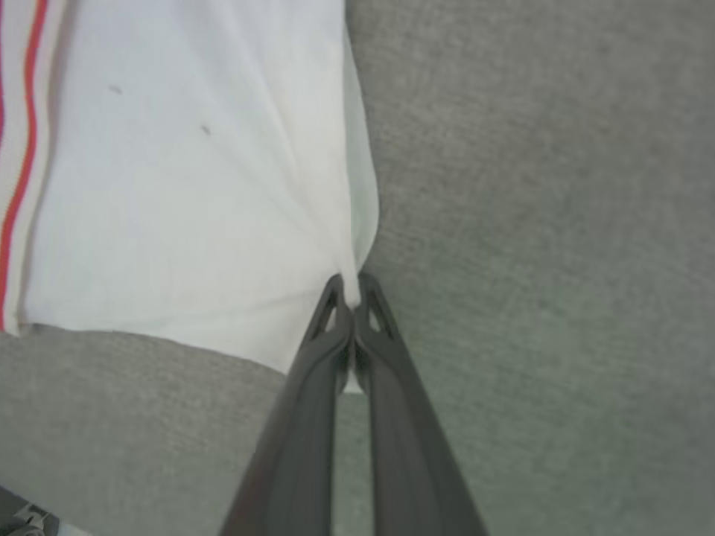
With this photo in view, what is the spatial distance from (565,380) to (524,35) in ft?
0.342

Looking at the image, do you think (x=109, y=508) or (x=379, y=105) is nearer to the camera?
(x=379, y=105)

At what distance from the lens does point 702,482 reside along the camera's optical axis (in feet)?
0.380

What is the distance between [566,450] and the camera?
0.384 feet

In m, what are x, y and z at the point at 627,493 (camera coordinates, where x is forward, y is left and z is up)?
(0.118, -0.089, -0.074)

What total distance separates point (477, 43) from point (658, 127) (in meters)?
0.059

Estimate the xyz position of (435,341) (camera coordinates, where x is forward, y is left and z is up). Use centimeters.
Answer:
(11.5, -2.4, -2.3)

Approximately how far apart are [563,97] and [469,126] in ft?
0.092

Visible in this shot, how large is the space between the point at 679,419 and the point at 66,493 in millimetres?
220

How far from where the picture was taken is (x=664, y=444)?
11.5cm

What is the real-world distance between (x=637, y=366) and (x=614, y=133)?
71 mm

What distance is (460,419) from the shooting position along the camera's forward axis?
0.386ft

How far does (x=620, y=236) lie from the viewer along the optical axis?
10.8 centimetres

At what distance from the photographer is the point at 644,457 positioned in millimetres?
116

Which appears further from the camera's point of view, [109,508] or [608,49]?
[109,508]

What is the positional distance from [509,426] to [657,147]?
9.5 centimetres

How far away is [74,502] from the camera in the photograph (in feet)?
0.437

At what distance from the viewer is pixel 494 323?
0.114 m

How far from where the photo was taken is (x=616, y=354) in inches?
4.44

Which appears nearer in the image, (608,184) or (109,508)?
(608,184)

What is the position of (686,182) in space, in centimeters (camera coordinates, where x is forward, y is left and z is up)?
(10.6, -9.8, 2.5)
